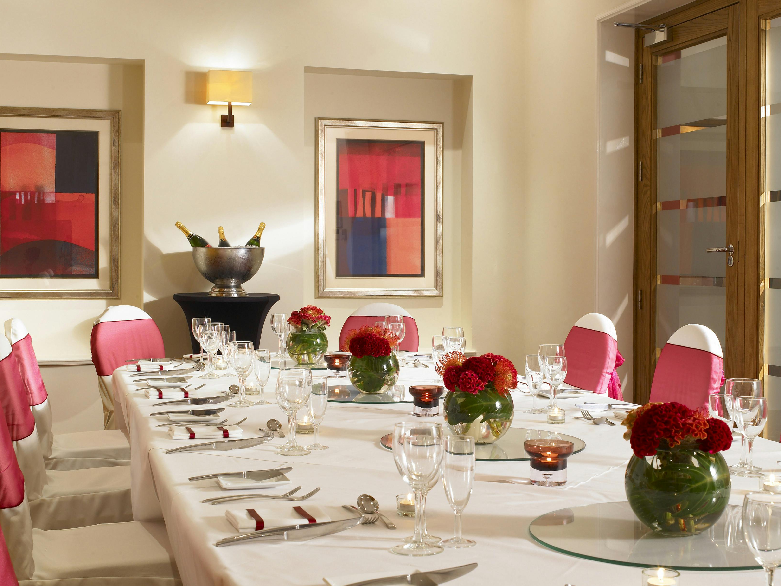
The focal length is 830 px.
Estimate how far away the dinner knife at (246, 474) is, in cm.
163.8
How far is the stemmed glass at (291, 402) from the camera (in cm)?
181.1
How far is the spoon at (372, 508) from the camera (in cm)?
142.3
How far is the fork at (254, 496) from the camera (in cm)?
150.8
